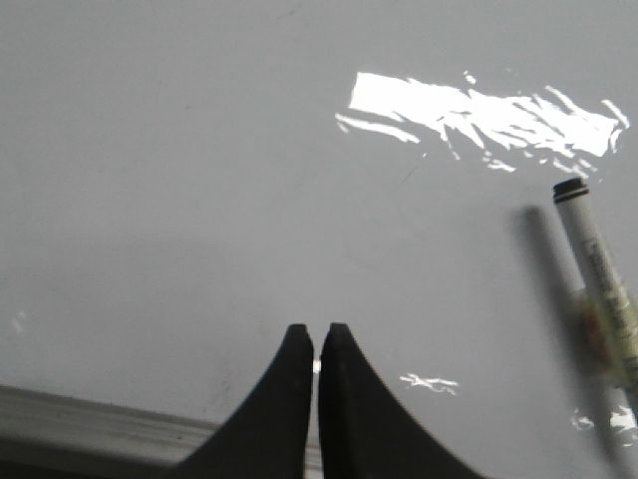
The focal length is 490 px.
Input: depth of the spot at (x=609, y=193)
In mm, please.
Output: 266
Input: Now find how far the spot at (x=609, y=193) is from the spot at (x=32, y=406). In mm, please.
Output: 297
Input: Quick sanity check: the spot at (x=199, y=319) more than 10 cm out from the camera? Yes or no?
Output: yes
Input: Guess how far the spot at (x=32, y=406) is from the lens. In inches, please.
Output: 8.2
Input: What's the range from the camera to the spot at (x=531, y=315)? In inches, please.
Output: 9.7
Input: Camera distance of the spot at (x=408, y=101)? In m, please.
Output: 0.267
